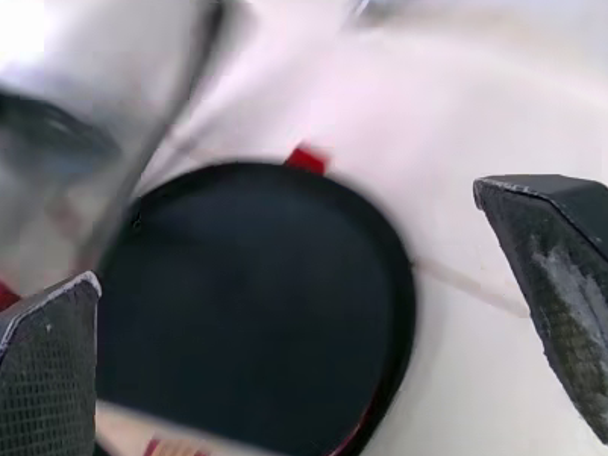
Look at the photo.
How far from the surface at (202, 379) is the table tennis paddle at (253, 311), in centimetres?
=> Approximately 4.5 centimetres.
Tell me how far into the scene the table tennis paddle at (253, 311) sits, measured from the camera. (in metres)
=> It's roughly 0.301 metres from the lens.
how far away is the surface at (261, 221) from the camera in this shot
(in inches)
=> I'd say 13.3 inches.
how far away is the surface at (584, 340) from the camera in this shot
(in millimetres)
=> Looks like 81 millimetres.
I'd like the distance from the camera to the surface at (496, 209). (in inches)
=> 4.0 inches or so.
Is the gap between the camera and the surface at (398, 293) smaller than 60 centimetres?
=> yes
